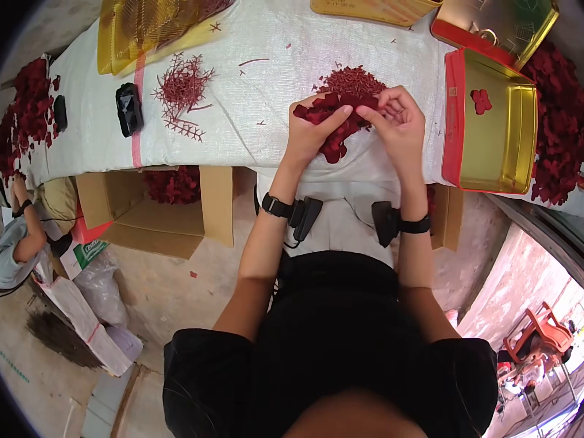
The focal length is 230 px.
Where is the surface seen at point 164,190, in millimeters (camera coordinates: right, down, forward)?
(-573, -128, 890)

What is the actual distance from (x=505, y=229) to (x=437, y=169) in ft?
4.225

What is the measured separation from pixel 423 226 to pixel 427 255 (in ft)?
0.202

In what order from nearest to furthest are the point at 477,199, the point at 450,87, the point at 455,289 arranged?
the point at 450,87 < the point at 477,199 < the point at 455,289

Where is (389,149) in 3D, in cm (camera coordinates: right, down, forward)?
(12.3, -8.9, 25.9)

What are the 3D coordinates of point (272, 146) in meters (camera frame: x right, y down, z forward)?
(-0.033, -0.121, 0.360)

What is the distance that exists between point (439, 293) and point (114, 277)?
2499mm

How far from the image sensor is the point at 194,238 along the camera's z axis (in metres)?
0.703

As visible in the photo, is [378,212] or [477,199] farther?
[477,199]

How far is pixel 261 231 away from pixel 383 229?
0.190 meters

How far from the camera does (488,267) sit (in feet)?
3.611

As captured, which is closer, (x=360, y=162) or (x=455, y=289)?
(x=360, y=162)

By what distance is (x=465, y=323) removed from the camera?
136.4 centimetres

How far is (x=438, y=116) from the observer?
30.6 cm

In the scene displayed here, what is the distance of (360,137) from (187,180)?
0.757 metres

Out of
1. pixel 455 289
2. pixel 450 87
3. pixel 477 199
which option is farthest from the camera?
pixel 455 289

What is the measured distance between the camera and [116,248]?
4.509 ft

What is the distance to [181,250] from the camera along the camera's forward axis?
644 millimetres

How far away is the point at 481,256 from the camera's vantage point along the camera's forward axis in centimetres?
109.3

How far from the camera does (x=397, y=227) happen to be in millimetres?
316

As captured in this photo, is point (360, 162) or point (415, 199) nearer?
point (415, 199)

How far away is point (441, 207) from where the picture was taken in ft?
2.369

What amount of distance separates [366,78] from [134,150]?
45.8 cm
